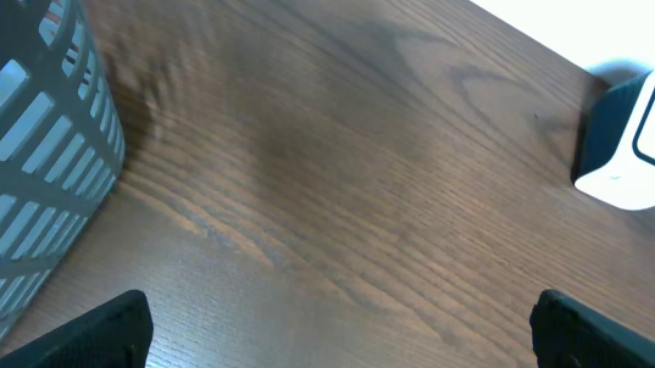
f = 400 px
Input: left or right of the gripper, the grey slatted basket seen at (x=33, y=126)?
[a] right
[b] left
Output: b
